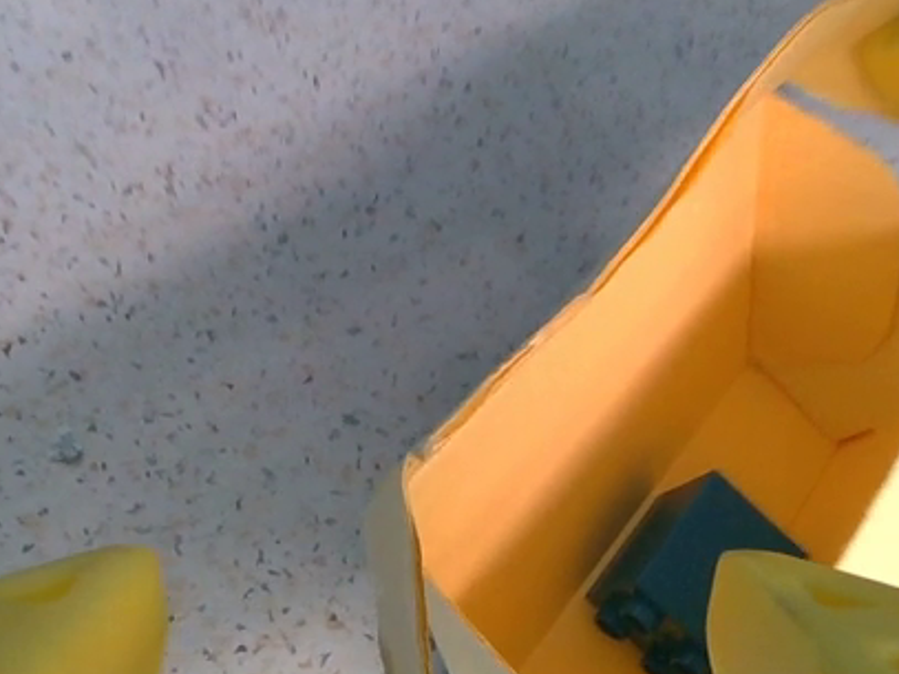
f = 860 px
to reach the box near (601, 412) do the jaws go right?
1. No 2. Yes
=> 2. Yes
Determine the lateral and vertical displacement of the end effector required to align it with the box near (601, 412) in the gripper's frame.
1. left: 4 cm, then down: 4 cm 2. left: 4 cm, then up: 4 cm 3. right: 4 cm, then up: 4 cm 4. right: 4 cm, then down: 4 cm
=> 4. right: 4 cm, then down: 4 cm
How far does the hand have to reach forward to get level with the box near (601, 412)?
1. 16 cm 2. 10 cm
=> 2. 10 cm
